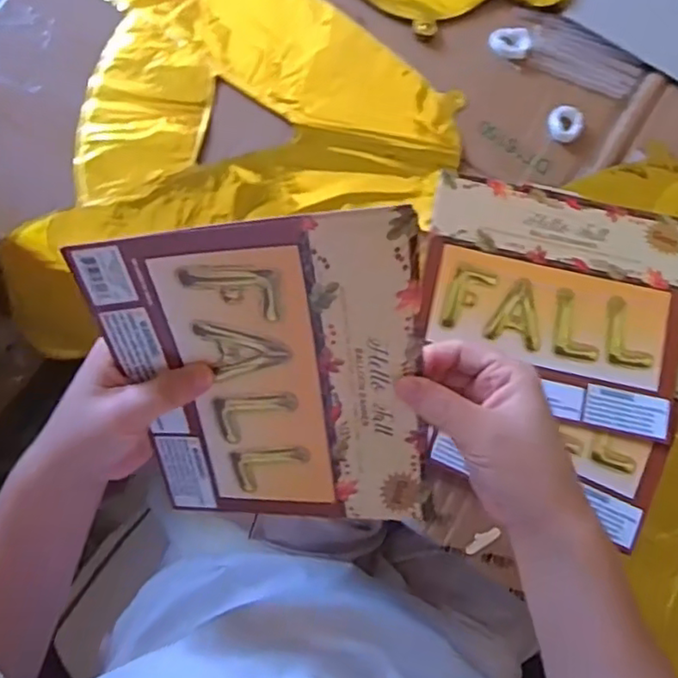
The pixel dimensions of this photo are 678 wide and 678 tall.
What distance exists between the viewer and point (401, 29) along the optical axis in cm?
50.8

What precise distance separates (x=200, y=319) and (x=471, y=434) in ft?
0.493

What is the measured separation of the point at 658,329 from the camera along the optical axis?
46.0cm

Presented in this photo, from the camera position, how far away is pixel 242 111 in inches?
19.39

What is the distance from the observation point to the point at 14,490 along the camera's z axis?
356 millimetres

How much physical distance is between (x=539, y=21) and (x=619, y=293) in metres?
0.238

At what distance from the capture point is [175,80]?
0.494m

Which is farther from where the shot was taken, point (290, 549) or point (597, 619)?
point (290, 549)

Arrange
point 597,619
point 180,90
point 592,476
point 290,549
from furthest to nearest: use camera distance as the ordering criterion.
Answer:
point 290,549 > point 180,90 > point 592,476 > point 597,619

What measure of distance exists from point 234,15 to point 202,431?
1.113 ft

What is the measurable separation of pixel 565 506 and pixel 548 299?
18.6 cm

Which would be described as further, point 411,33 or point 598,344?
point 411,33

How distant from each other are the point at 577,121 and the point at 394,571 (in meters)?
0.442

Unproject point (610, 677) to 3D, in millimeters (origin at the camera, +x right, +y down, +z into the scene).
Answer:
(143, 178, 331)

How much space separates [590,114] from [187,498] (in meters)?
0.423

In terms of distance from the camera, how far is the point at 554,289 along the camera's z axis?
0.465 m

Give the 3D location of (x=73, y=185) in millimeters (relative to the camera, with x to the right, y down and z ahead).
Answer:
(-205, -118, 485)

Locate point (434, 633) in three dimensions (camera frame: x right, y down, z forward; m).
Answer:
(0.084, 0.257, 0.548)

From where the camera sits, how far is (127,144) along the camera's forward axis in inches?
19.15

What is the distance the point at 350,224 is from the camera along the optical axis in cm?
28.6

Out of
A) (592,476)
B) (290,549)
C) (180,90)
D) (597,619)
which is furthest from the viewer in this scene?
(290,549)

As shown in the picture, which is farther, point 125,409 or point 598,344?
point 598,344

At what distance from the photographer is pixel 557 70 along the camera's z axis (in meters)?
0.508
